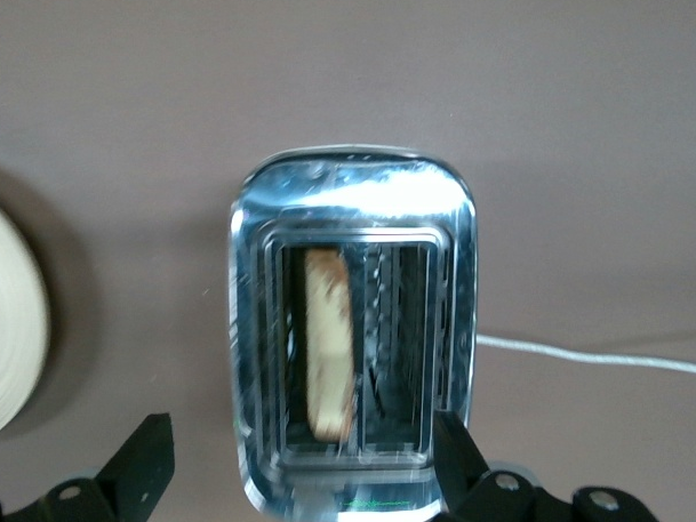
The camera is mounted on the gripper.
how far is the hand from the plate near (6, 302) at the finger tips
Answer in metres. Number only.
0.395
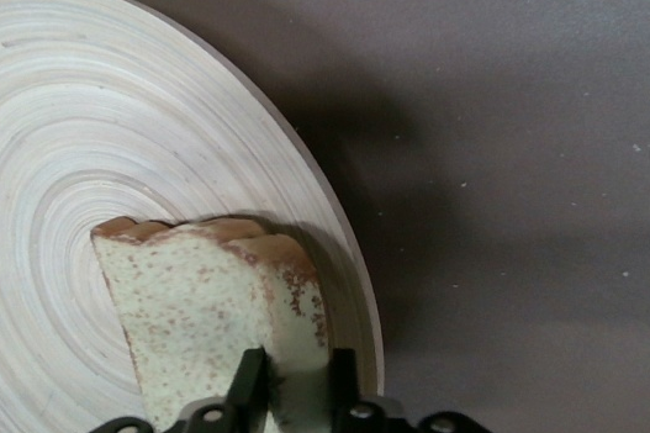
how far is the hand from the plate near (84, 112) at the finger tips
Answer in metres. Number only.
0.150
